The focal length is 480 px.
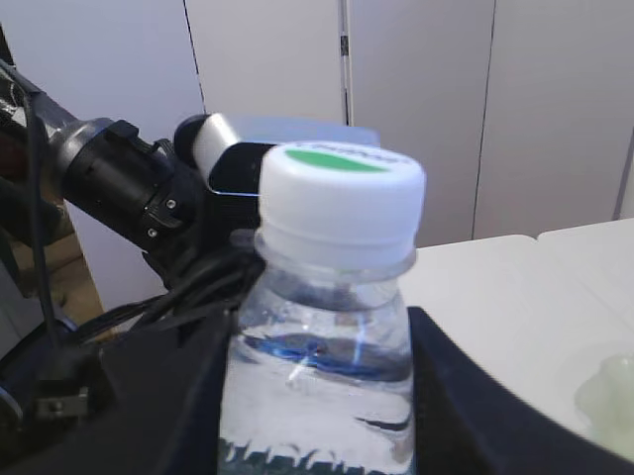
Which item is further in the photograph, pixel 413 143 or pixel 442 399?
pixel 413 143

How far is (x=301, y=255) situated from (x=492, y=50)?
171.4 cm

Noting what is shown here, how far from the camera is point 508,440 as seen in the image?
0.217ft

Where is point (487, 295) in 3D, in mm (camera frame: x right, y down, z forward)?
(254, 114, 734)

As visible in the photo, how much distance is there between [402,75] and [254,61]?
47.3 cm

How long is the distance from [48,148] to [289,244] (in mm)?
282

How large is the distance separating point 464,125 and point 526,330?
3.805ft

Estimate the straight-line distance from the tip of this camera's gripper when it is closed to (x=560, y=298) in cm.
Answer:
69.7

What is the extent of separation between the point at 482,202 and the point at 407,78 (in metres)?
0.595

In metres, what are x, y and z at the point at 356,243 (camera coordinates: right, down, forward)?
(0.007, 0.004, 0.089)

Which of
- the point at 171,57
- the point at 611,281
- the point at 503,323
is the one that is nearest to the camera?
the point at 503,323

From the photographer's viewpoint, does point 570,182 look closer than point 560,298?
No

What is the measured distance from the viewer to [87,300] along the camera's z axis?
2.059 m

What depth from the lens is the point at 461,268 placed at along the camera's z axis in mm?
802

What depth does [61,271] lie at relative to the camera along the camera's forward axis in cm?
230.9

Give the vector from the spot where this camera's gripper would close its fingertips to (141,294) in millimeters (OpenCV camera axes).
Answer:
(-574, 217, 1458)

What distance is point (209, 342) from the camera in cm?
9.6

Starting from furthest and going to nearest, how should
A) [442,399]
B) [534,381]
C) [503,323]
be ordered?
[503,323] → [534,381] → [442,399]

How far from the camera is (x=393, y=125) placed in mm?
1616

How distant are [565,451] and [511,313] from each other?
68.5 centimetres

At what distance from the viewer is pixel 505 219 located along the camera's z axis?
188.6 cm

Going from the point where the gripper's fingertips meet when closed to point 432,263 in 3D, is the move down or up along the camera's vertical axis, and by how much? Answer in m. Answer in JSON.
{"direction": "down", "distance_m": 0.049}

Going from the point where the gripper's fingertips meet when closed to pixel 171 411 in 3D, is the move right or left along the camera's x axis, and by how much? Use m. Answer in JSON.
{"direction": "left", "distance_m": 0.021}

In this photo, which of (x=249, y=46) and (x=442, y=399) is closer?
(x=442, y=399)

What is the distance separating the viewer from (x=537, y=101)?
65.09 inches

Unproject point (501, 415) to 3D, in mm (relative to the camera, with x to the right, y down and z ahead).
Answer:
(27, 29, 73)

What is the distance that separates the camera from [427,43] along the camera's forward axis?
5.006ft
